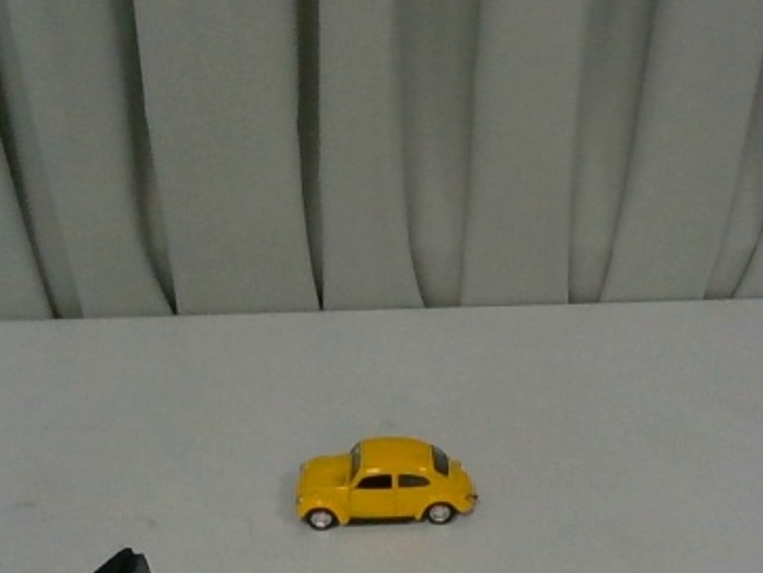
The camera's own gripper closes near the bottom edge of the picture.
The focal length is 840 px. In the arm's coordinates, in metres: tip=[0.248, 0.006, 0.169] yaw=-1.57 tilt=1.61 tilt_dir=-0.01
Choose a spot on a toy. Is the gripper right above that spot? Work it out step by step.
Toy: at (386, 481)
Where the gripper would land: below the image
Gap right in the image ≈ -0.009 m
Gap up in the image ≈ 0.308 m
Image right, in the arm's axes = (cos(yaw), sin(yaw)) = (cos(-1.57), sin(-1.57)) = (0.001, -1.000)
Image up, in the arm's axes = (-sin(yaw), cos(yaw)) = (1.000, 0.001)
Move = gap right × image right + gap up × image up = -0.009 × (0.001, -1.000) + 0.308 × (1.000, 0.001) = (0.308, 0.009) m
Goal = tip + move = (0.248, 0.006) + (0.308, 0.009) = (0.556, 0.015) m
Length of the move = √(0.308² + 0.009²) = 0.308 m
Lined up (within 0.02 m)? 0.308 ≥ 0.02, so no
